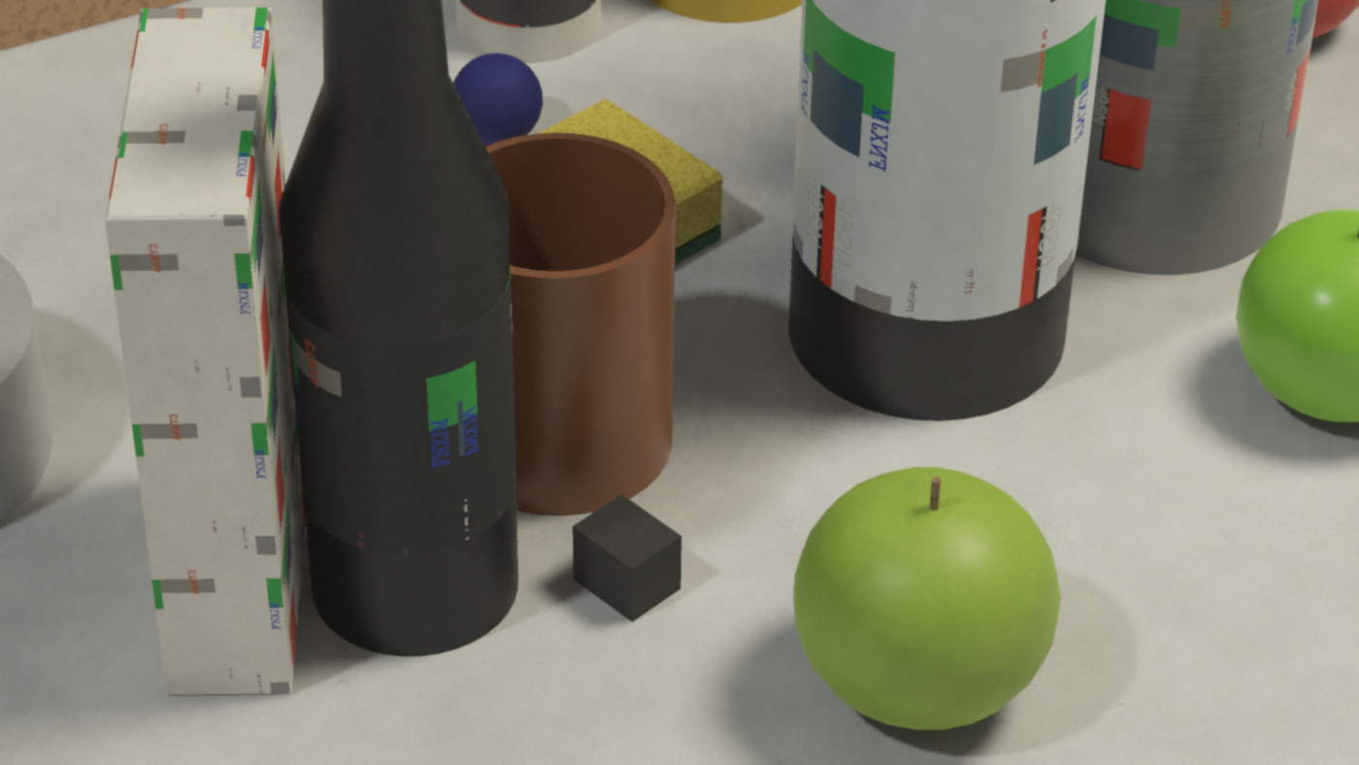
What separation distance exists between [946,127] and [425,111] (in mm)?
177

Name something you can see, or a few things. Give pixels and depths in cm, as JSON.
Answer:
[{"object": "ball", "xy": [500, 96], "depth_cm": 108.2}, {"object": "box", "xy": [210, 346], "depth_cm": 82.4}]

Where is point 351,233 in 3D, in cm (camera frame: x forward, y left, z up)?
(82.6, 8.3, 3.8)

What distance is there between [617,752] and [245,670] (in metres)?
0.106

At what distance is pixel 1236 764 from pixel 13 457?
0.363 metres

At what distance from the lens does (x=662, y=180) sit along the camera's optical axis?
940 mm

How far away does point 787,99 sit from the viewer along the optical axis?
112.6 cm

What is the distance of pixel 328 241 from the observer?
0.830 meters

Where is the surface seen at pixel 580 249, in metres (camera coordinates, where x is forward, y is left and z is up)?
(0.981, 0.030, 0.040)

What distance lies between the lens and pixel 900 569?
2.817ft

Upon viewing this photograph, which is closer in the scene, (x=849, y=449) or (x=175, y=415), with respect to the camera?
(x=175, y=415)

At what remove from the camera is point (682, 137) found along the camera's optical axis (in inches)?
43.65

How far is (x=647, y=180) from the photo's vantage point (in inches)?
37.28

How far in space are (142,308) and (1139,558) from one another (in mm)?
311

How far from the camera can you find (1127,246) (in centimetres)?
104.9

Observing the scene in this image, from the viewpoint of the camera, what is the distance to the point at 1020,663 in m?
0.868

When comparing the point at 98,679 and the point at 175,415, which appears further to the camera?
the point at 98,679

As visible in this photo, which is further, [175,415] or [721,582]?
[721,582]
